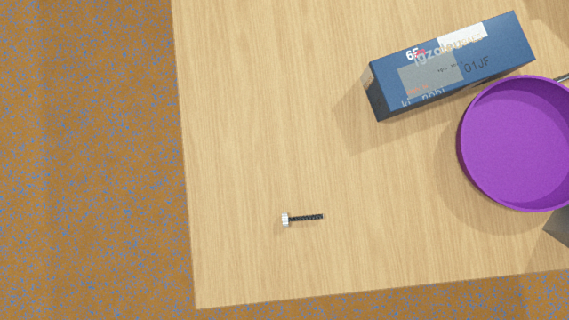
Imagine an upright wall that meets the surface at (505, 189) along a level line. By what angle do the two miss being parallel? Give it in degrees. 90
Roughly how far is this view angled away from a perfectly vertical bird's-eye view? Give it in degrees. 5
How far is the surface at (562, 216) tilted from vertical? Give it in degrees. 0
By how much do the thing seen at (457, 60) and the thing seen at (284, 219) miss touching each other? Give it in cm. 10.9
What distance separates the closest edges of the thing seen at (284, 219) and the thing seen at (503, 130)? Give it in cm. 14.1
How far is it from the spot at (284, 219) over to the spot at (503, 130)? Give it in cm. 23.6
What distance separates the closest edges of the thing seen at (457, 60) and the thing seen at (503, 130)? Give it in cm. 0.5
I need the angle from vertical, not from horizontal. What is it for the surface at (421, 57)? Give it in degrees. 90
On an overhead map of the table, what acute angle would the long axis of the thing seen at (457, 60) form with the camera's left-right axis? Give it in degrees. 20
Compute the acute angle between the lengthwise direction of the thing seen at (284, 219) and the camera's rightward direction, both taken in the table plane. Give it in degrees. 5
